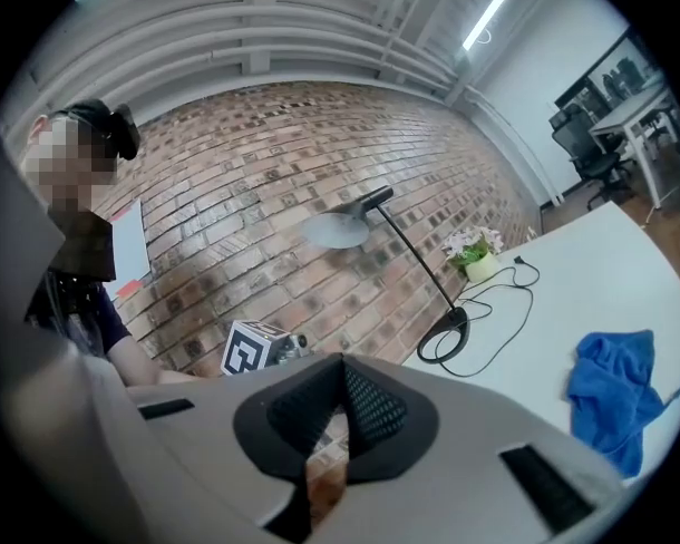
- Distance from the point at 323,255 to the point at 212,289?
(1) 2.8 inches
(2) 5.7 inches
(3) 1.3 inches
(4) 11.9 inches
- 4
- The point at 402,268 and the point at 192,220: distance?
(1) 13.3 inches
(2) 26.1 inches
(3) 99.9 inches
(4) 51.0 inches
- 2
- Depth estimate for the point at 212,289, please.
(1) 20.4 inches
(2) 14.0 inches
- 2
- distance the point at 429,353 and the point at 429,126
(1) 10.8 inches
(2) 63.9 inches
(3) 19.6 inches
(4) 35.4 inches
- 2
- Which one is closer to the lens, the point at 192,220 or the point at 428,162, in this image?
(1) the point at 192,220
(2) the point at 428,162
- 1
